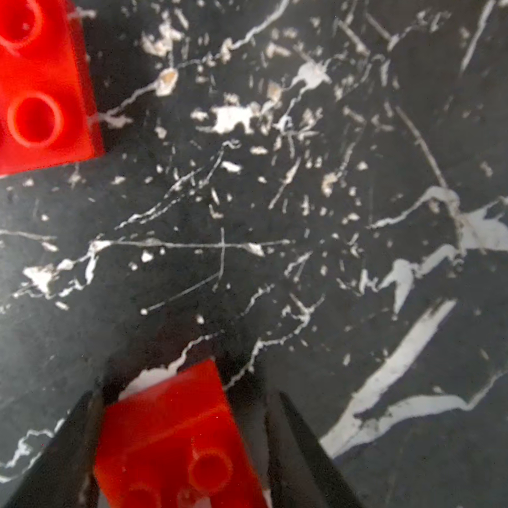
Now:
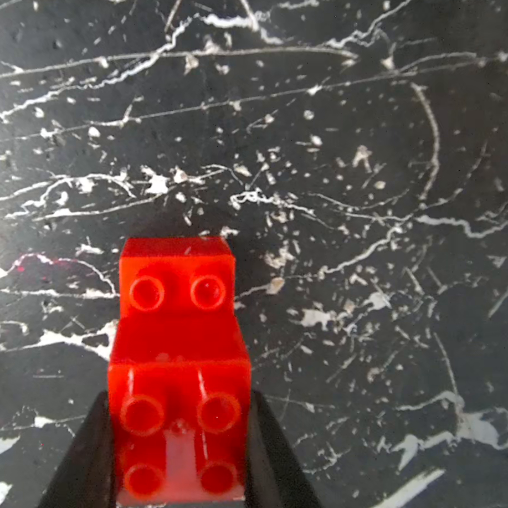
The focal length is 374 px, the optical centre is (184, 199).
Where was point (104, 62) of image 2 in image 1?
out of view
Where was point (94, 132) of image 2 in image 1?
out of view
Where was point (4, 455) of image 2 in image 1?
out of view
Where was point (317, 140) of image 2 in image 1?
out of view
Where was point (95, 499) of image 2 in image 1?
on the gripper
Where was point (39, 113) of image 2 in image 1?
out of view
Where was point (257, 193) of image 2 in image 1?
out of view
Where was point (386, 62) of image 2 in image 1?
out of view
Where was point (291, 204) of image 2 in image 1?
out of view
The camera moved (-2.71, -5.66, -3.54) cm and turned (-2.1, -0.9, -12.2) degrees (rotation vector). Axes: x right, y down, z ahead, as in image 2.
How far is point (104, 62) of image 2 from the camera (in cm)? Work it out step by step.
In image 1: out of view, so can't triangulate
Estimated depth ≈ 11.0 cm
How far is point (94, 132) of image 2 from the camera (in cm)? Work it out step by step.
In image 1: out of view, so can't triangulate
Estimated depth ≈ 11.3 cm
